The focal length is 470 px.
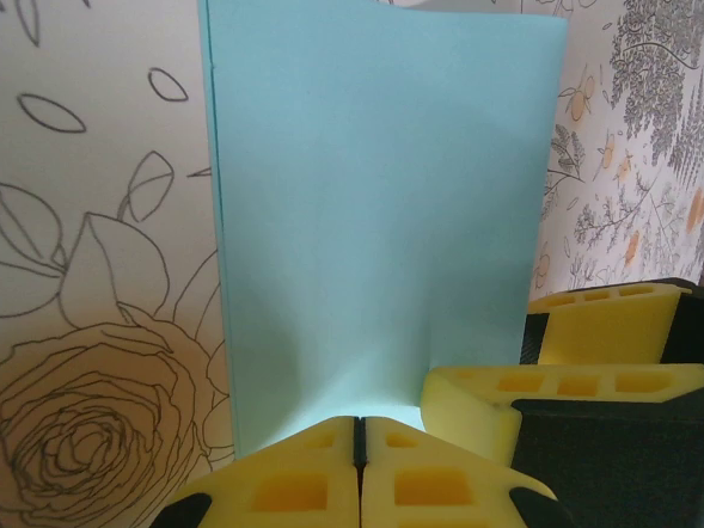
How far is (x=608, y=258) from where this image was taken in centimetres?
24.3

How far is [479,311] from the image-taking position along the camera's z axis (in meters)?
0.136

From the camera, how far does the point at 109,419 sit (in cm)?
7.1

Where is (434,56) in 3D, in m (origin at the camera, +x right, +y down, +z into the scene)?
(0.018, -0.046, 0.104)

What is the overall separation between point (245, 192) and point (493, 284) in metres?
0.085

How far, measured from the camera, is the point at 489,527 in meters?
0.057

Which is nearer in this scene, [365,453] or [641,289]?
[365,453]

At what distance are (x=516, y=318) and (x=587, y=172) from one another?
0.085 meters

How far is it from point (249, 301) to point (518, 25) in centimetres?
9.9

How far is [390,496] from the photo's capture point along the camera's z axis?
63 millimetres

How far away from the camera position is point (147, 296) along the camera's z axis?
2.80 inches

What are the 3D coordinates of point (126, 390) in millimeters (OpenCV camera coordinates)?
(-35, 20, 72)

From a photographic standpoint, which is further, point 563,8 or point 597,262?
point 597,262

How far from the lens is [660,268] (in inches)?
13.59

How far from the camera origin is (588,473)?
0.084 meters

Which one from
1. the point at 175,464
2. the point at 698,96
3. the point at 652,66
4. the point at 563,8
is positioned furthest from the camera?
the point at 698,96

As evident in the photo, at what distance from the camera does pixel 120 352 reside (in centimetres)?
7.0

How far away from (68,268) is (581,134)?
180mm

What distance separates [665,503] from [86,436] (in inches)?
3.76

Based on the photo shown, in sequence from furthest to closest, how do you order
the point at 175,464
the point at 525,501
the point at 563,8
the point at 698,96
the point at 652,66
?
the point at 698,96 → the point at 652,66 → the point at 563,8 → the point at 175,464 → the point at 525,501

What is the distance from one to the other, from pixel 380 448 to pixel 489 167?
8.1 centimetres

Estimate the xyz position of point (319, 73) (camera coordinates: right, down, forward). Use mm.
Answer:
(-6, -35, 84)
